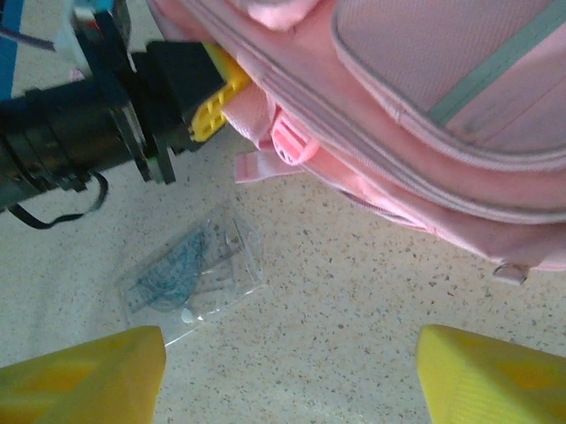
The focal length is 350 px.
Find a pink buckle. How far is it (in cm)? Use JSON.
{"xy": [295, 146], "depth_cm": 21.3}
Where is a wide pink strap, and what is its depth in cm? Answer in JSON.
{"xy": [256, 165], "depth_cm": 29.8}
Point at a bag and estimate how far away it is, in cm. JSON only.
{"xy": [423, 106], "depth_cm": 15.8}
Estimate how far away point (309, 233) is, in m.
0.269
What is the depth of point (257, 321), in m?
0.283
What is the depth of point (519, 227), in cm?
15.3
